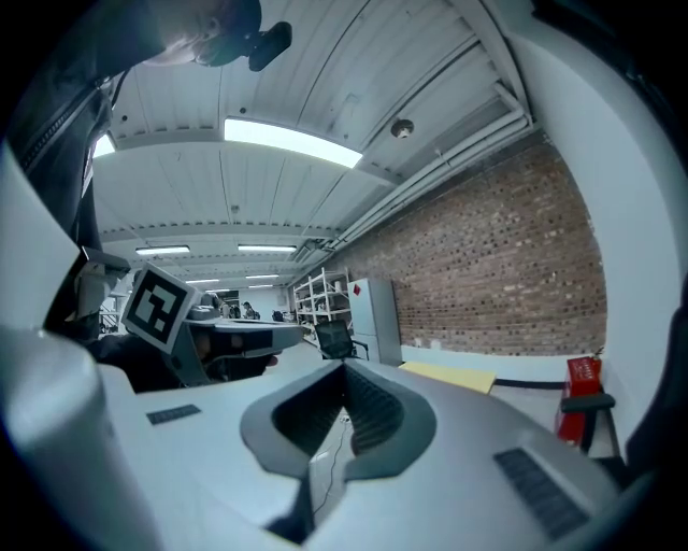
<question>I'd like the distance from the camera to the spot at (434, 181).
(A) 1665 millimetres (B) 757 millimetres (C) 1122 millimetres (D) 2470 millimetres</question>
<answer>(A) 1665 millimetres</answer>
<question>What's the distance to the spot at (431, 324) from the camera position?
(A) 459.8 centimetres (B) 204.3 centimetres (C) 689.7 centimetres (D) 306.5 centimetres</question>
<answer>(B) 204.3 centimetres</answer>
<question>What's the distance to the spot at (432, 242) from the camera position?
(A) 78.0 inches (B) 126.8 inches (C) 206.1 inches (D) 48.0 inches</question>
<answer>(A) 78.0 inches</answer>
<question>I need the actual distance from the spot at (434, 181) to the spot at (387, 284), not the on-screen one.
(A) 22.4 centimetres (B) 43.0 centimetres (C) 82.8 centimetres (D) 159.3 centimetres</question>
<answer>(D) 159.3 centimetres</answer>
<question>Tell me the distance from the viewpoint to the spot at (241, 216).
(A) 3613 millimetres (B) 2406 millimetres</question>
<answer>(B) 2406 millimetres</answer>
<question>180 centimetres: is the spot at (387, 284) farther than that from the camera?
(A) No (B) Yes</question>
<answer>(B) Yes</answer>
